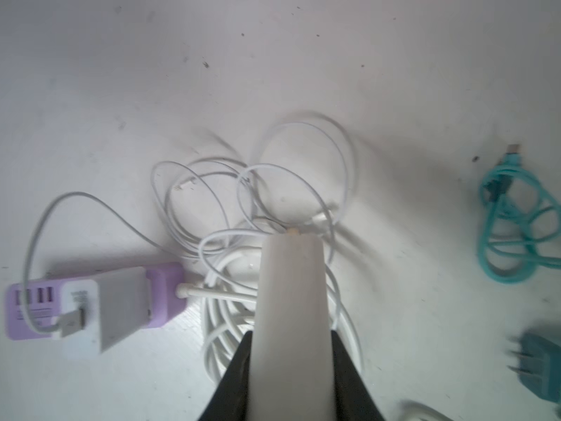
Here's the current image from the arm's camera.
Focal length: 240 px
Which sits further from the lens, the white plug near 291,292 or point 358,159? Use a full sentence.
Of point 358,159 and the white plug near 291,292, the one farther from the camera is point 358,159.

What's the depth to point 152,360? In centimetres, please. Use a full sentence.
From the lens, point 152,360 is about 25 centimeters away.

Depth reading at point 376,241? In centimetres, please. Use a full sentence.
The camera is separated from point 376,241 by 22 centimeters.

